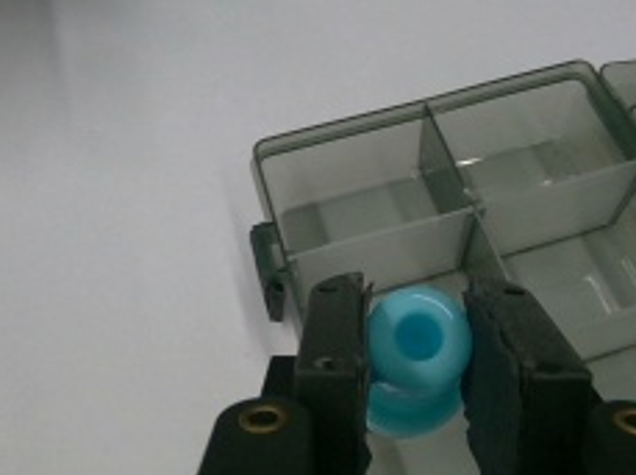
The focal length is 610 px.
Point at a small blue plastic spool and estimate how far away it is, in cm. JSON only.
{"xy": [417, 329], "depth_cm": 10.0}
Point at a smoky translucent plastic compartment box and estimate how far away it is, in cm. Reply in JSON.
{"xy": [409, 195], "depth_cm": 24.8}
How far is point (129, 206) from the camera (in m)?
0.252
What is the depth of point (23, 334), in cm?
22.7
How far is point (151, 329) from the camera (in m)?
0.226
